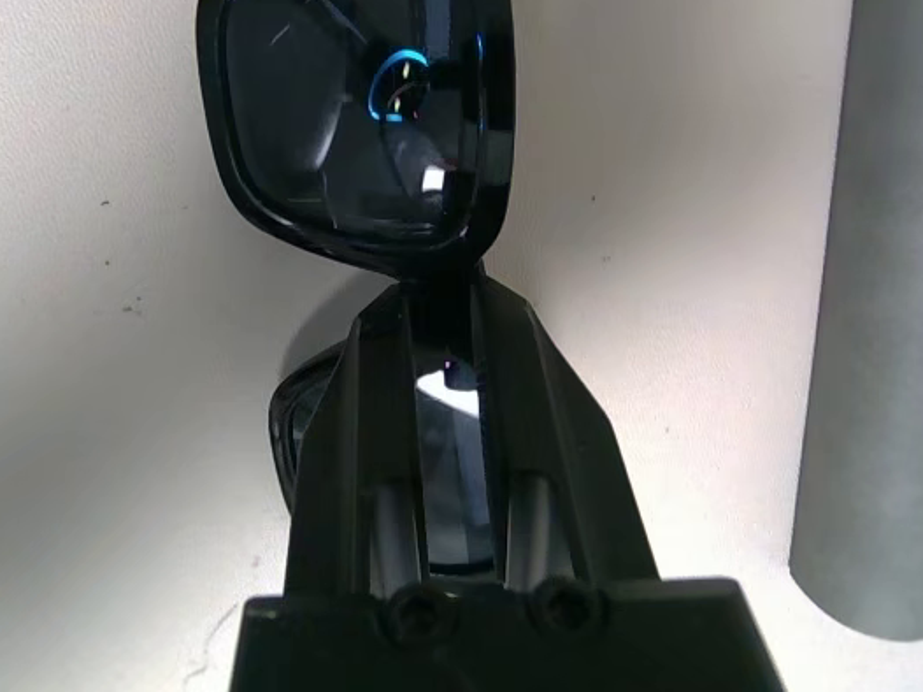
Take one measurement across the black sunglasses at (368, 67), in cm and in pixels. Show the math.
Actual size ≈ 5.7 cm
Edge pixels: (201, 84), (512, 53)
Size in pixels = √((512 - 201)² + (84 - 53)²) = 313 px
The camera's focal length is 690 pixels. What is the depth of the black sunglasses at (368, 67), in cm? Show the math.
Distance from the camera = focal length × actual size / size in pixels = 690 × 5.7 / 313 = 12.6 cm
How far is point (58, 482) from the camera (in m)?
0.154
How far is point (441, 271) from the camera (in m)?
0.128
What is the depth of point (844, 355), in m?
0.166
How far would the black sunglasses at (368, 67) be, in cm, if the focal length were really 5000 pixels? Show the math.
Distance from the camera = focal length × actual size / size in pixels = 5000 × 5.7 / 313 = 91.1 cm
